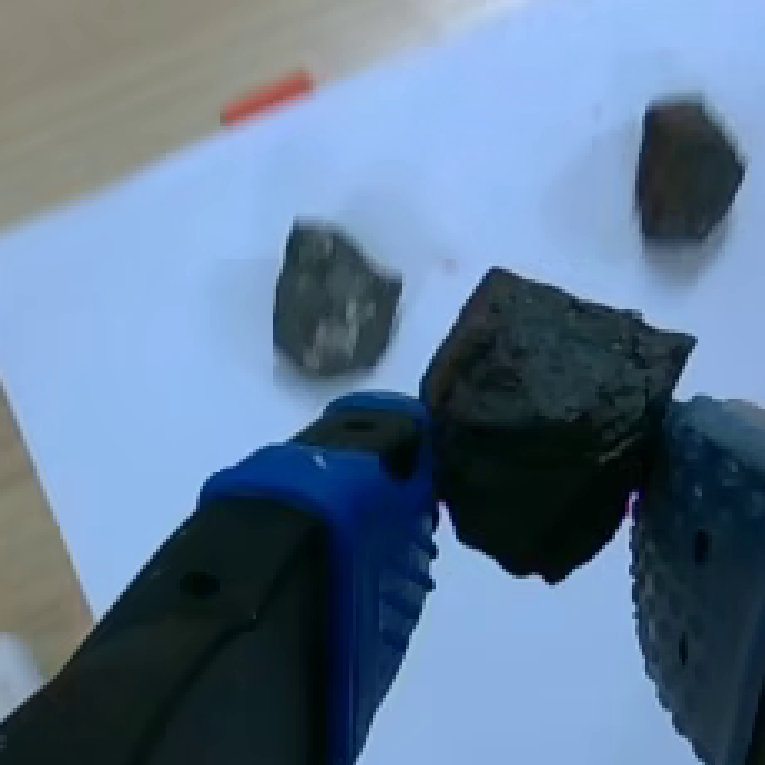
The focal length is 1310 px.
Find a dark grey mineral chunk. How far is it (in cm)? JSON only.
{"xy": [337, 301], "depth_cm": 23.4}
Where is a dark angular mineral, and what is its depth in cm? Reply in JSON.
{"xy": [547, 387], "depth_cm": 11.7}
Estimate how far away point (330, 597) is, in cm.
11.0
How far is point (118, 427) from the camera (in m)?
0.25
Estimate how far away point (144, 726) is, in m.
0.08
